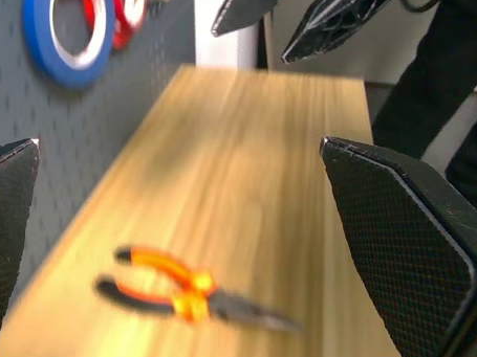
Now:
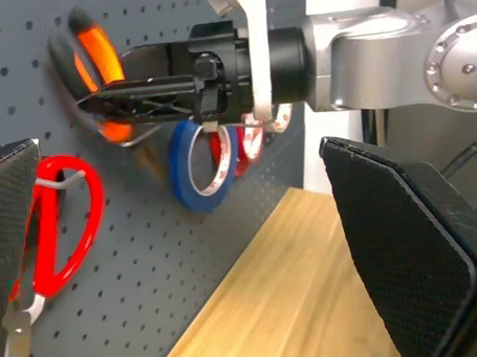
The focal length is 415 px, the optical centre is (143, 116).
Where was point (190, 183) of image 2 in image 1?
[56, 52]
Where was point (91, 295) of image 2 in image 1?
out of view
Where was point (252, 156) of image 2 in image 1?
[133, 24]
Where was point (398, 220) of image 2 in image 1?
on the gripper
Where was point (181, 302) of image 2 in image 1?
[68, 190]
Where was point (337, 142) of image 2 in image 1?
on the gripper
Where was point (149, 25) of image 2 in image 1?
out of view
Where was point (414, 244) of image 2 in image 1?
on the gripper
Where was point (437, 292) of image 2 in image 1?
on the gripper
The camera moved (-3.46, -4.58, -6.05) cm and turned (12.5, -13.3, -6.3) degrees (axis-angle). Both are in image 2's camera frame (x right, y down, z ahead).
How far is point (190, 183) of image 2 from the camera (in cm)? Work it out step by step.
In image 1: (56, 52)
Lens distortion: small
Corrected for the turn = (56, 52) rotated by (-12.5, 13.3, 6.3) degrees = (157, 140)
Parallax in y = 140 - 183 = -43 px
Pixels from centre = 140 - 116 = 24 px
Depth = (focal length * move down - pixels from centre * move ahead) / parallax = (415 * (-4.58) - 24 * (-6.05)) / (-43) = (-1900.7 - (-145.2)) / (-43) = -1755.5 / (-43) = 40.8 cm
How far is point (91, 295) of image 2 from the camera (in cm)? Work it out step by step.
In image 1: out of view, so can't triangulate
Depth: about 33.1 cm
